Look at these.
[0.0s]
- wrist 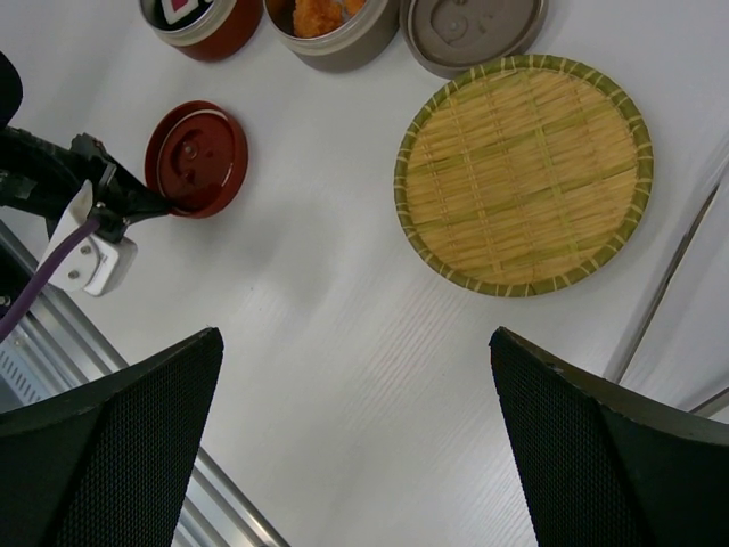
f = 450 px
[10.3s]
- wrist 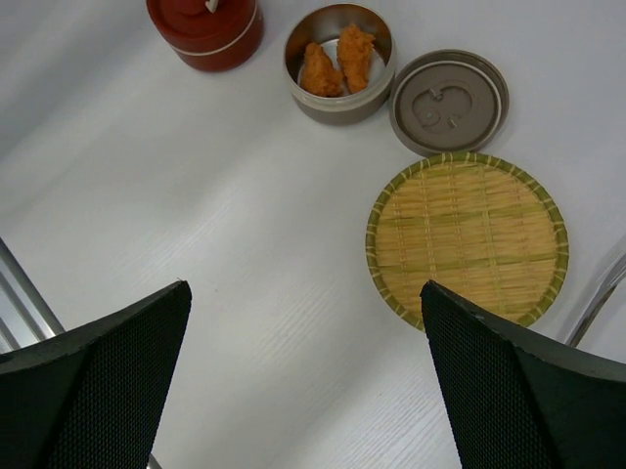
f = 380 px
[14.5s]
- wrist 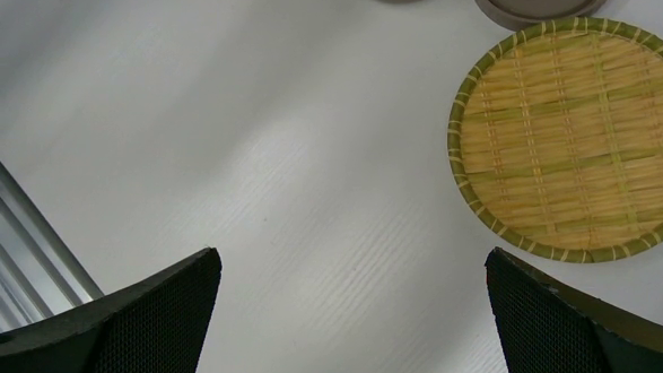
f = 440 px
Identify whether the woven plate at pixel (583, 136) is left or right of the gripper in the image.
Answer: right
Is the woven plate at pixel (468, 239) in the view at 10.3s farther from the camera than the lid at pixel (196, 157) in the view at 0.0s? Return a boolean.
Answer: false
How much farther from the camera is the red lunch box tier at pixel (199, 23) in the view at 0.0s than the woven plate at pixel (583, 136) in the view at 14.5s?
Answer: 81 mm
